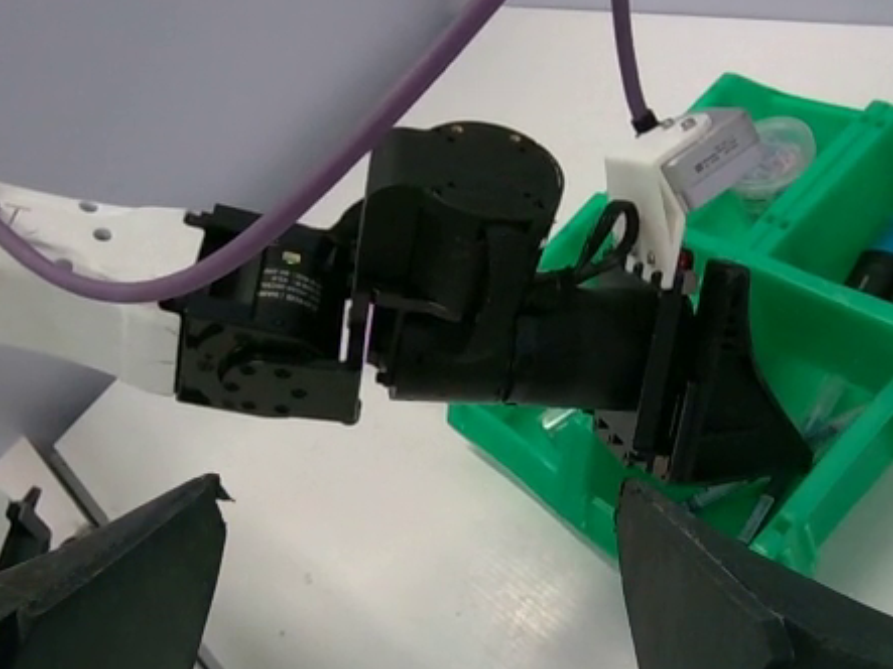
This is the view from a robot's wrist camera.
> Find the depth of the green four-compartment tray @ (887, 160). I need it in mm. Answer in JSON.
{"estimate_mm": 467}
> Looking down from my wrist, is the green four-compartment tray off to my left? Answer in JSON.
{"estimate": false}
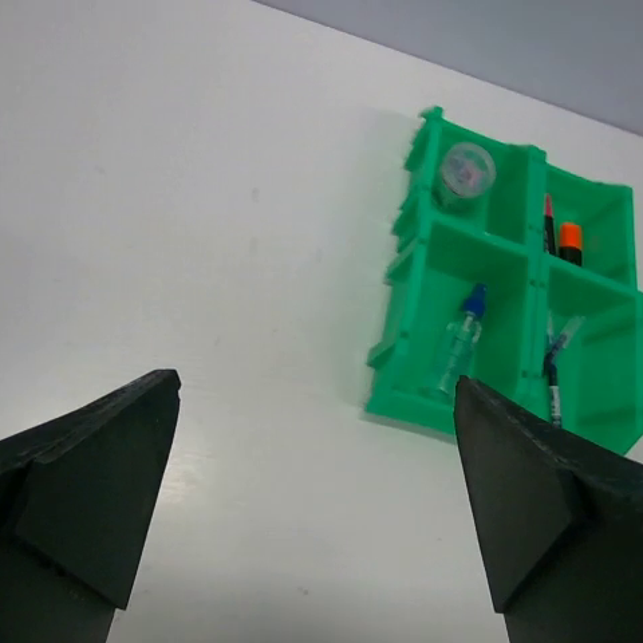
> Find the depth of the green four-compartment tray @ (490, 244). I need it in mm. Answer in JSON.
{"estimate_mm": 475}
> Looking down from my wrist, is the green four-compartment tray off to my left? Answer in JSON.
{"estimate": false}
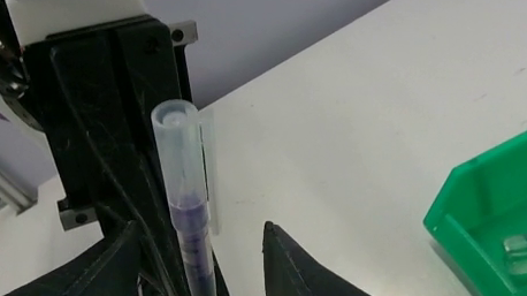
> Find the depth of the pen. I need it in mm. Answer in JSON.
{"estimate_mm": 109}
